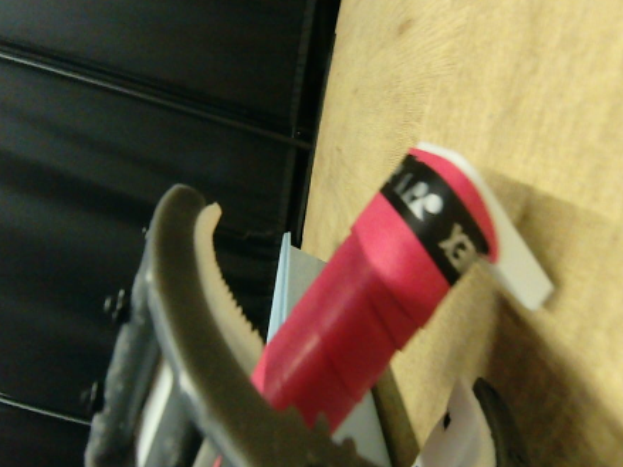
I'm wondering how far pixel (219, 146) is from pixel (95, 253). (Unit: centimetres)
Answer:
23.9
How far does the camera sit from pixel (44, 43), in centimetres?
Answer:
59.4
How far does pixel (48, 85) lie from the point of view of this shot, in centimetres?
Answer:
59.9
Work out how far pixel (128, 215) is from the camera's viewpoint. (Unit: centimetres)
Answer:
62.7
